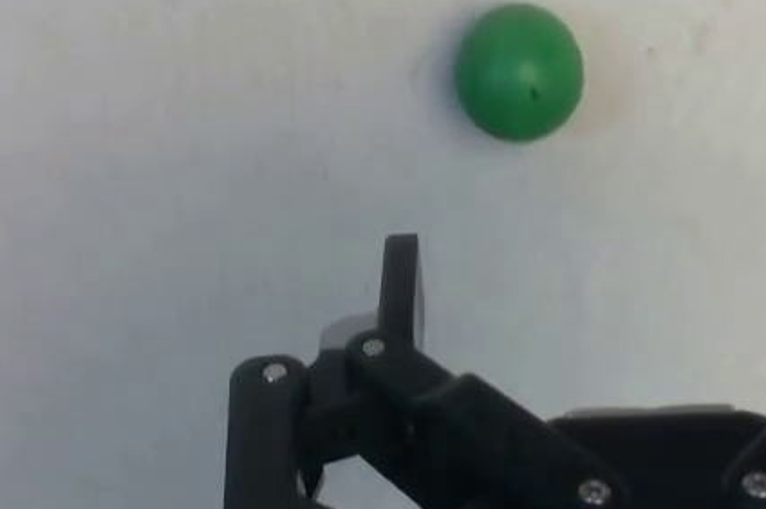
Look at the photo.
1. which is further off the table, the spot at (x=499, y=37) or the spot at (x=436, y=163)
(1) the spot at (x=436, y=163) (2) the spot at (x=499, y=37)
2
